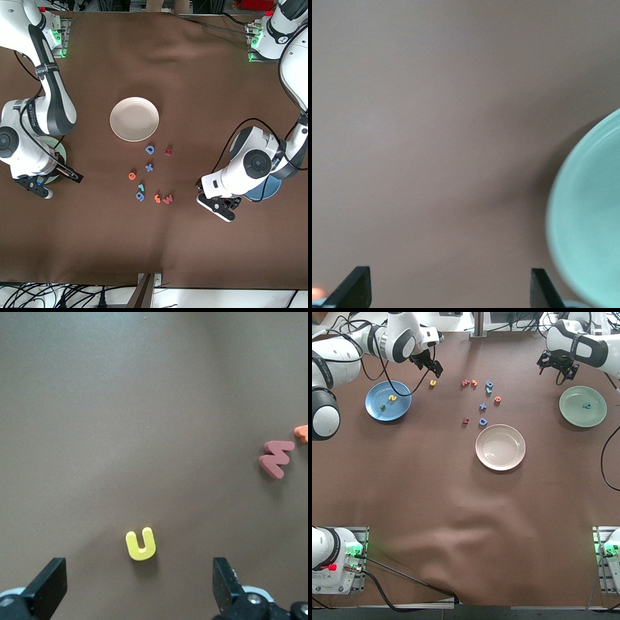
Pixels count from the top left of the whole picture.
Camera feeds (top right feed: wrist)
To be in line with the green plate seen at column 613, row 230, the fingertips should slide 6 inches to the right.
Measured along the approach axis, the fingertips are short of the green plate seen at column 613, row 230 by 3 inches.
